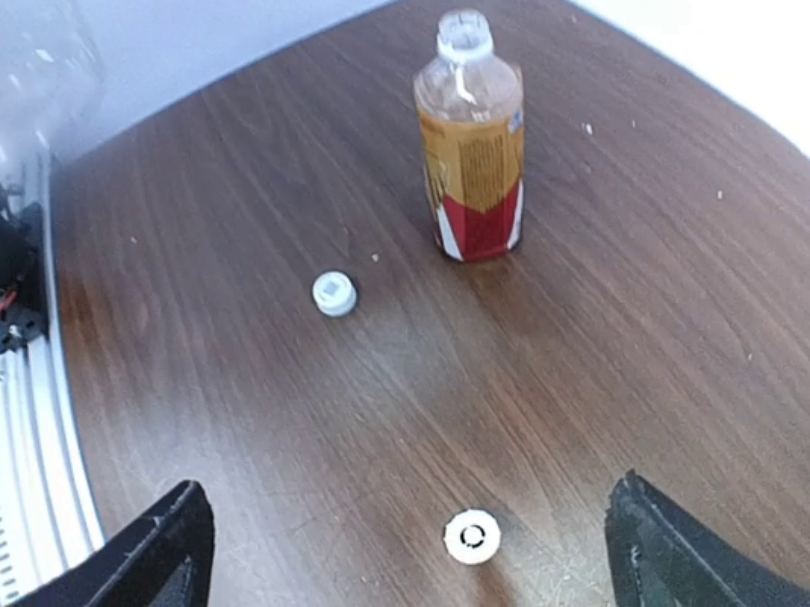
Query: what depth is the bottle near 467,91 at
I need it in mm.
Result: 277 mm
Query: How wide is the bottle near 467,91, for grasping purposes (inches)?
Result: 2.4 in
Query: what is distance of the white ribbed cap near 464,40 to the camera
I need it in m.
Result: 0.266 m
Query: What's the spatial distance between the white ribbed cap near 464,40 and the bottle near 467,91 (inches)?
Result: 1.1 in
